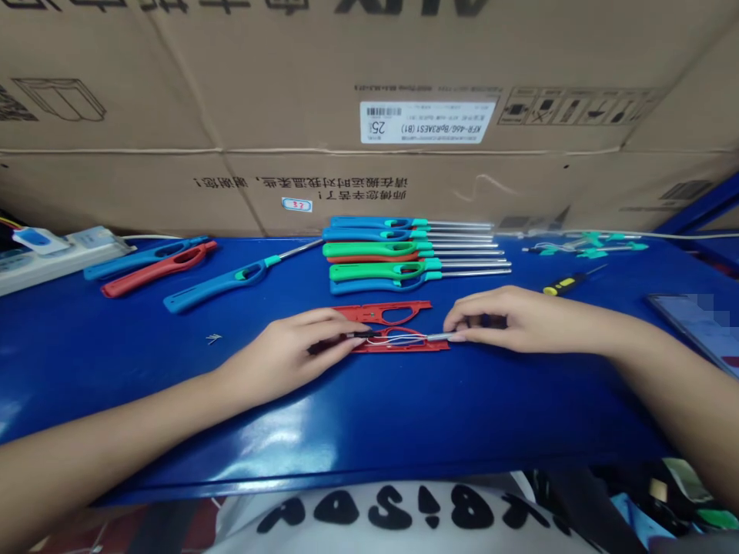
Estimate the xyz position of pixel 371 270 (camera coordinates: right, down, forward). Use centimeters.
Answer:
(0.3, -1.2, 32.9)

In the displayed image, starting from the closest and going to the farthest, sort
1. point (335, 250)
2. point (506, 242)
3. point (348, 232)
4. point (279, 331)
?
point (279, 331)
point (335, 250)
point (348, 232)
point (506, 242)

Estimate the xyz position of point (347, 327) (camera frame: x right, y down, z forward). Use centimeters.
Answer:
(-2.2, 6.6, 24.2)

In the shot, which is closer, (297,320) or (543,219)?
(297,320)

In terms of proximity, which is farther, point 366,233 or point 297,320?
point 366,233

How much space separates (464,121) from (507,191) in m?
0.15

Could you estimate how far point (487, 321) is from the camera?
277 mm

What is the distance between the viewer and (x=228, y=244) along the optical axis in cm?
42.0

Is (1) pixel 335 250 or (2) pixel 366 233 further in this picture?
(2) pixel 366 233

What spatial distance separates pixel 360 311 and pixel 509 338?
0.540 ft

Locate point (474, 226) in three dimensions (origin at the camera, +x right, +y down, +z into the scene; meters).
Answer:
(0.184, -0.118, 0.428)

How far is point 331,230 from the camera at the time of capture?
1.178ft

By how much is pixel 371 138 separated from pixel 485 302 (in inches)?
10.73

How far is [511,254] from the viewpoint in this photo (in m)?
0.40

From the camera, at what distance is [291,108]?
267mm

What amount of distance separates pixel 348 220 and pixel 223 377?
0.30 metres

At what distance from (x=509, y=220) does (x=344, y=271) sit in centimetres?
32.0

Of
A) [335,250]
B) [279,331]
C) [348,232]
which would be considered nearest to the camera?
[279,331]

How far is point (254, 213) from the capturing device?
15.35 inches

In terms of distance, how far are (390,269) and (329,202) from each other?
0.554 ft

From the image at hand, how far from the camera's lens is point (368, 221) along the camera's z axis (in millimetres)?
391

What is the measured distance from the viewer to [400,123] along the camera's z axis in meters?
0.27

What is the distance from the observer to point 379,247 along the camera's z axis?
0.33 m
